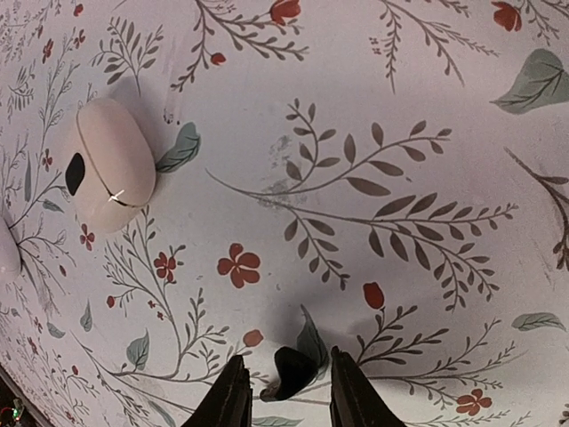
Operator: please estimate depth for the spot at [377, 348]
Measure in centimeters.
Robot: 9.4 centimeters
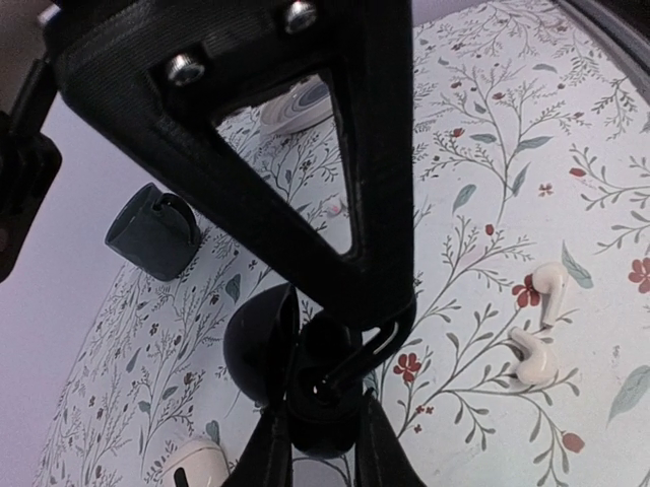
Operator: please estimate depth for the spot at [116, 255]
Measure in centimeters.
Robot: 52.6 centimeters
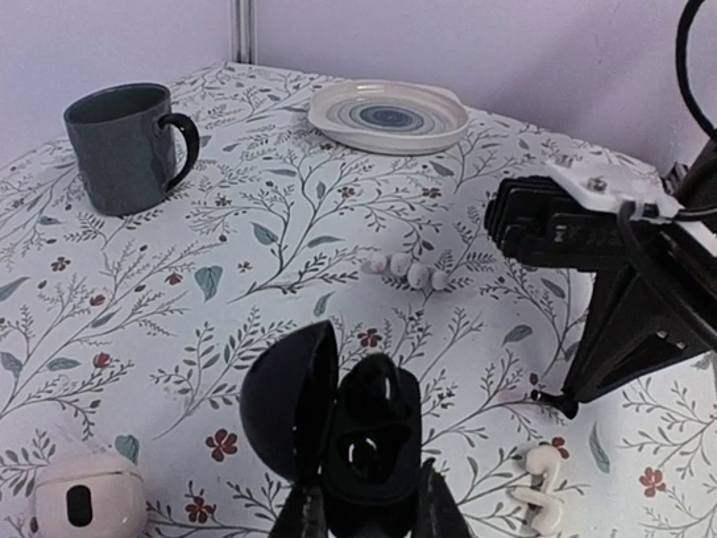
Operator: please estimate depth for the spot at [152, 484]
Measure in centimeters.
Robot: 18.0 centimeters
